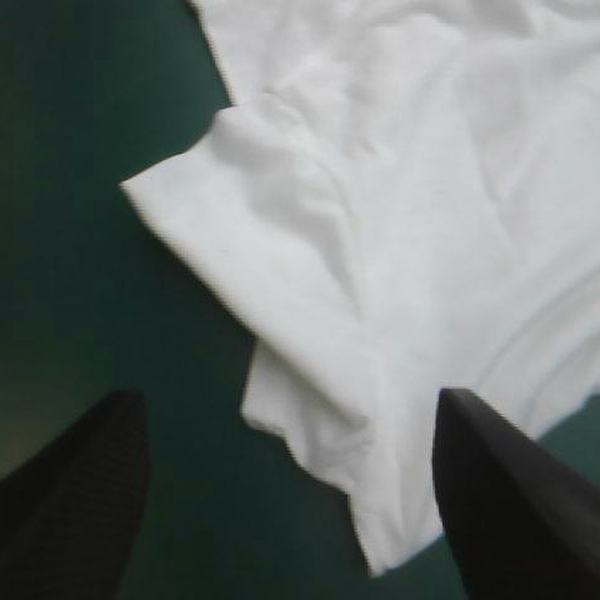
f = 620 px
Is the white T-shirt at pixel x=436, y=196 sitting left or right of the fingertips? right
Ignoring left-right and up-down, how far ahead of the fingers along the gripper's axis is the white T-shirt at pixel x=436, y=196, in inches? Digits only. 9.3
